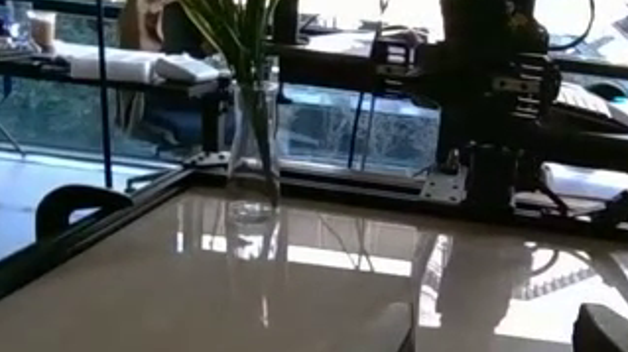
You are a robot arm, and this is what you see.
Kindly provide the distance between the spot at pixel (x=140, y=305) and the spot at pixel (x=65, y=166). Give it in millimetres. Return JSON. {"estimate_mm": 3505}
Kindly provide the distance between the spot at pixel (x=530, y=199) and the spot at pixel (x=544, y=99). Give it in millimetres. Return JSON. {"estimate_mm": 232}
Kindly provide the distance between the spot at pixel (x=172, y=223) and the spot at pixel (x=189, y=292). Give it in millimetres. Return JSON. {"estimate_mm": 162}
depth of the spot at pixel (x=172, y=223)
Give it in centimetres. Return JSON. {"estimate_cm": 68.9}
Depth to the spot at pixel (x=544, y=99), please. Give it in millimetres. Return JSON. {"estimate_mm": 570}
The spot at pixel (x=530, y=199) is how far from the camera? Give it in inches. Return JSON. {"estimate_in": 30.3}
